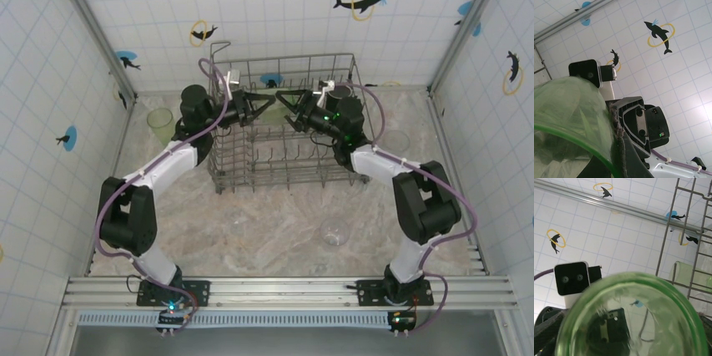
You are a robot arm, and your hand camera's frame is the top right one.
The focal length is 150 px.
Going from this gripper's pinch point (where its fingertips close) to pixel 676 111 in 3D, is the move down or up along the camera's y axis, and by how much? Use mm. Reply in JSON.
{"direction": "down", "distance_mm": 77}

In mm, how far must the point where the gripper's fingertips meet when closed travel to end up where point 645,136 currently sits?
64

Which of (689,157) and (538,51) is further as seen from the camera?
(689,157)

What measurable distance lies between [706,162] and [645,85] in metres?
0.51

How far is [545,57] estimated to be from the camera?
0.72 meters

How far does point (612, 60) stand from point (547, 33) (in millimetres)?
343

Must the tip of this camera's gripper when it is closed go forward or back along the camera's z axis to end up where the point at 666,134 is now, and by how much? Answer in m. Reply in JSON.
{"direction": "forward", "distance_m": 0.142}

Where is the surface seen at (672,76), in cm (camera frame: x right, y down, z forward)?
(23.4, -5.8, 71.3)

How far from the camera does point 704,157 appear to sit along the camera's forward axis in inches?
29.98

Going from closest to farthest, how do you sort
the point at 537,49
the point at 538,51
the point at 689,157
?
the point at 538,51 → the point at 537,49 → the point at 689,157

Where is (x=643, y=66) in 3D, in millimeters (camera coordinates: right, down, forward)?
(97, -108, 712)

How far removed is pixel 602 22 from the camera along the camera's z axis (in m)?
0.69

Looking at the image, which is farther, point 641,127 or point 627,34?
point 627,34

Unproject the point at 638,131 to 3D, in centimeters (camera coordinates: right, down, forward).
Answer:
(1.6, 4.4, 15.1)

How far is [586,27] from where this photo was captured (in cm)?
69.5

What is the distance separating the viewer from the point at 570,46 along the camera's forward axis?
0.71 meters

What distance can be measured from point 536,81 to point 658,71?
0.54 metres

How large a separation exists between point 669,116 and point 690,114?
101mm

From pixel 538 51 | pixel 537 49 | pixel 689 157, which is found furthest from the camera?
pixel 689 157

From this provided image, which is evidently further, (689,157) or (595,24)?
(689,157)

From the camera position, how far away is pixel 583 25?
27.34 inches

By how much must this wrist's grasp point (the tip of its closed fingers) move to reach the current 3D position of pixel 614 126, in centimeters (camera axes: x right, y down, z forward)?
(0.0, -0.9, 0.1)

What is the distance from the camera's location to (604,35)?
27.50 inches

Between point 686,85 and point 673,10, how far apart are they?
0.35m

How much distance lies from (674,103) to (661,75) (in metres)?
0.15

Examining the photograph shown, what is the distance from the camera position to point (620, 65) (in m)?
0.71

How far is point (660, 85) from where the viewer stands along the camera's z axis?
28.40 inches
